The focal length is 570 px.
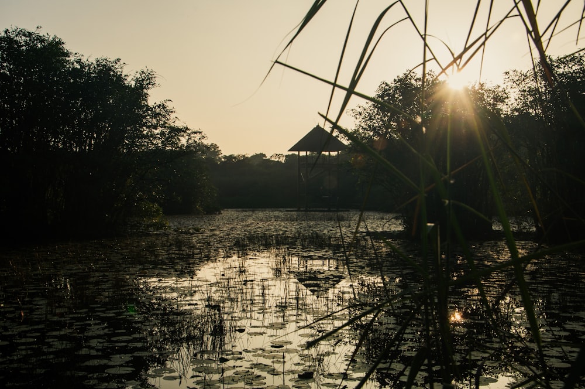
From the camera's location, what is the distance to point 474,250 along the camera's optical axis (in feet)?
38.7

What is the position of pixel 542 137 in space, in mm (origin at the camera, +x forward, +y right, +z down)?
(12414, 5444, -1232)

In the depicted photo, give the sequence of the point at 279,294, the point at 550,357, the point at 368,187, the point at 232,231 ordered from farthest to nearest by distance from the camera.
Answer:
the point at 232,231, the point at 279,294, the point at 550,357, the point at 368,187

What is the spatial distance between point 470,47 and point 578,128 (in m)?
10.9

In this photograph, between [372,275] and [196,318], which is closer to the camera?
[196,318]

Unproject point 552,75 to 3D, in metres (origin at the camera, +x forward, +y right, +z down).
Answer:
(1.38, 0.63, -0.29)

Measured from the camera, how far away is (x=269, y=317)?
5.68 meters

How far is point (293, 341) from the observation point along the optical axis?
15.9ft

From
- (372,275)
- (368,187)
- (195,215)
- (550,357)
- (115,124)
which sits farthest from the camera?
(195,215)

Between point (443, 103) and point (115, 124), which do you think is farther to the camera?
point (115, 124)

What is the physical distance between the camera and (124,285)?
7.76 meters

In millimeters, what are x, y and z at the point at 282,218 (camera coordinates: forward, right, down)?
(27062, -459, 1127)

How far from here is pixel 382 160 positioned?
122cm

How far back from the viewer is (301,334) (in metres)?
5.11

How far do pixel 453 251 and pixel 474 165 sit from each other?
2411 millimetres

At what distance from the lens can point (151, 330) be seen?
516 cm

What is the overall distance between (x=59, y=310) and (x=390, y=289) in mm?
3853

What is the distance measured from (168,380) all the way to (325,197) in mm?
32121

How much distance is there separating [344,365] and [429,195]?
30.8 feet

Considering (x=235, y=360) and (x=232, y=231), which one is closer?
(x=235, y=360)

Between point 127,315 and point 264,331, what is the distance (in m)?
1.58

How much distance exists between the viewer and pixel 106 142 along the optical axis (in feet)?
50.0

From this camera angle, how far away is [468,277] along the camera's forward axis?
1231mm
